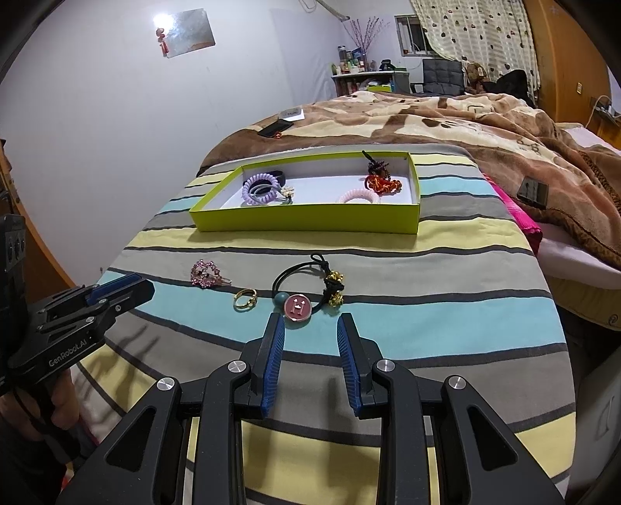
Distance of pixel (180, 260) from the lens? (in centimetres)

26.6cm

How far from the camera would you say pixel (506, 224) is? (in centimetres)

18.7cm

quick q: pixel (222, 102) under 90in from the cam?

yes

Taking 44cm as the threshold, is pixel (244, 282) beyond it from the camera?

no

